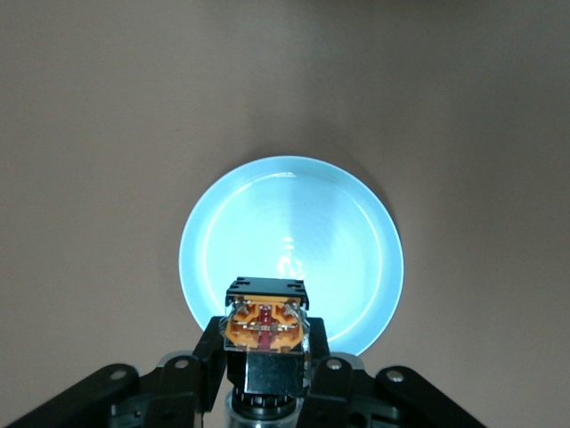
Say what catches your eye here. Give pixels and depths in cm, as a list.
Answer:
- orange switch (266, 323): 14.3 cm
- blue plate (356, 232): 28.7 cm

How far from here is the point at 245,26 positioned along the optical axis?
0.28m

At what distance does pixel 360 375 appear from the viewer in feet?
0.39

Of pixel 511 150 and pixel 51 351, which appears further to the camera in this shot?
pixel 51 351

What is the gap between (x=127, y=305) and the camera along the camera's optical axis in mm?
323

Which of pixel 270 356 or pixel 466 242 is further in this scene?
pixel 466 242

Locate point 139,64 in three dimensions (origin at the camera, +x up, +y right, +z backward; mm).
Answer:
(131, -127, -293)

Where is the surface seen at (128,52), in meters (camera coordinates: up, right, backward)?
(0.141, -0.136, -0.293)

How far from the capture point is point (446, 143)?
0.912 feet

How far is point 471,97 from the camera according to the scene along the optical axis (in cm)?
27.2

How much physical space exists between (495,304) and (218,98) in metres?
0.29

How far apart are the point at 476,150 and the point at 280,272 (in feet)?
0.62

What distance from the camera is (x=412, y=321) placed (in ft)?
0.98

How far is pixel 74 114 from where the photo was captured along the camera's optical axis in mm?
304

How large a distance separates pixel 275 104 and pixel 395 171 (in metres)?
0.11

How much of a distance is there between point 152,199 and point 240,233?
86 millimetres

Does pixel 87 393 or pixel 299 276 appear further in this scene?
pixel 299 276

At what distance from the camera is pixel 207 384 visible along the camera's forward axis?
0.417ft
